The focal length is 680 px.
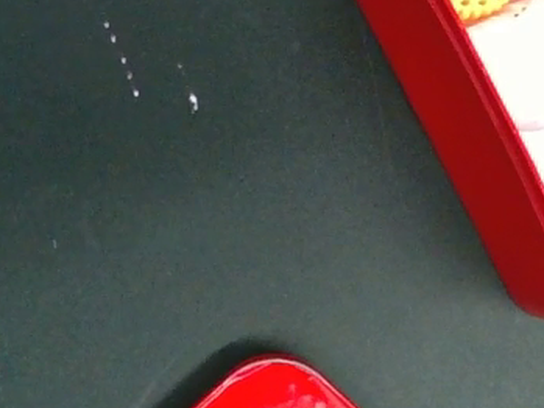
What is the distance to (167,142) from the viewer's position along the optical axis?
25.1cm

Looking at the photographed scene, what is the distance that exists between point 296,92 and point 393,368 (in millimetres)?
110

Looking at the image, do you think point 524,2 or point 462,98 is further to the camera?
point 524,2

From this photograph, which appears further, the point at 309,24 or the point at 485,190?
the point at 309,24

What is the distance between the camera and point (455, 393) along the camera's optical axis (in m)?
0.255

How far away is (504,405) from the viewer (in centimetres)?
25.7

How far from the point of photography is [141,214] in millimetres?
249

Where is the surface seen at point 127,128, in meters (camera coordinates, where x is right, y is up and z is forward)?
(-0.050, 0.027, 0.250)

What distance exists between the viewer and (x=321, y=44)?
258 millimetres

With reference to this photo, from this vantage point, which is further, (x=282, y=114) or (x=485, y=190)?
(x=282, y=114)

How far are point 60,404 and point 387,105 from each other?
6.20 inches

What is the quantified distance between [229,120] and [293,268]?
0.059 m

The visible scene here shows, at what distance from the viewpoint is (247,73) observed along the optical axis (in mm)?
255

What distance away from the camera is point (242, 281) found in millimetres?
251

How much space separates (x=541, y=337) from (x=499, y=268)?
0.115 feet

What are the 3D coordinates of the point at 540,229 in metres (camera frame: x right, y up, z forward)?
(0.086, -0.008, 0.209)

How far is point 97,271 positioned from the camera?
0.811ft

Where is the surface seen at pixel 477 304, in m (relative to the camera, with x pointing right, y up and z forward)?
(0.081, -0.039, 0.258)

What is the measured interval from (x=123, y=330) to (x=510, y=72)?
0.169 meters

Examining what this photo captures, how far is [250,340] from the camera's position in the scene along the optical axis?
0.821 ft

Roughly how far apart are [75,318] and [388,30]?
15.0 centimetres
